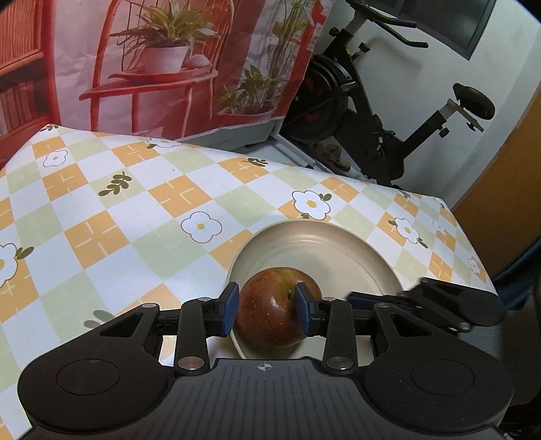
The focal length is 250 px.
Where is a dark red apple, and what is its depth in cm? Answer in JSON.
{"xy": [265, 323], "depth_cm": 15.5}
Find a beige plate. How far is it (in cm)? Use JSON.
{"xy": [342, 263], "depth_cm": 27.3}
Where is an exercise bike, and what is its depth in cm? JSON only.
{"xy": [318, 115], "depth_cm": 117.5}
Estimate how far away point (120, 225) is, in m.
0.229
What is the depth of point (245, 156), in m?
0.377
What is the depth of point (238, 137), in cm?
107.6
